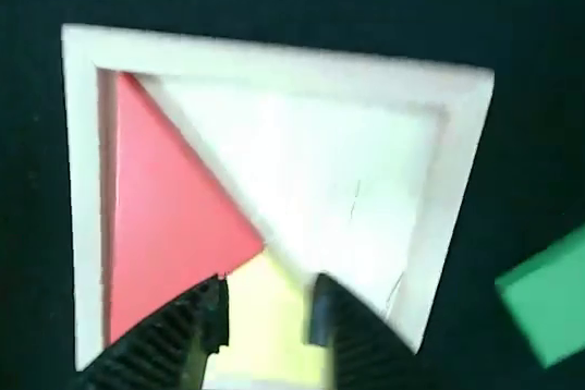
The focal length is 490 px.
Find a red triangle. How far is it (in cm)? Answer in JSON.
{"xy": [165, 221], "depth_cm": 16.7}
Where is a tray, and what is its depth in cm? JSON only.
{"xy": [83, 189], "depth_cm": 16.3}
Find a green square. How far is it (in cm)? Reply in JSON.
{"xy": [562, 292], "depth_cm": 16.3}
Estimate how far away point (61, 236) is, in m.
0.174
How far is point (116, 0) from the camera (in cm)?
14.4
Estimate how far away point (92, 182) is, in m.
0.162
